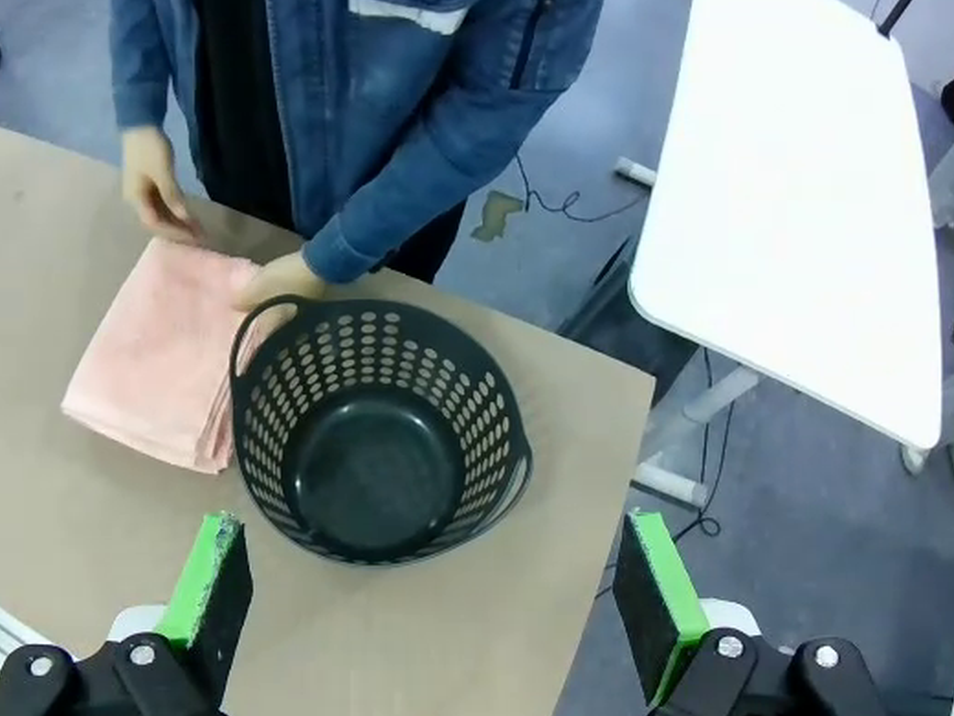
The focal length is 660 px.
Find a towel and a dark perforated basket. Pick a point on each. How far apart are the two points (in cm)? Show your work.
Towel: pixel (151, 382), depth ≈ 71.0 cm
Dark perforated basket: pixel (382, 448), depth ≈ 75.1 cm
Offset across the image ≈ 27.2 cm
Depth offset = 75.1 - 71.0 = 4.1 cm
Total distance = sqrt(offset across the image^2 + depth offset^2) = sqrt(27.2^2 + 4.1^2) = 27.5 cm
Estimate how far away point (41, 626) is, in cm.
63.9
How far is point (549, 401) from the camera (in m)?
0.80
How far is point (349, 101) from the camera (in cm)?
61.0
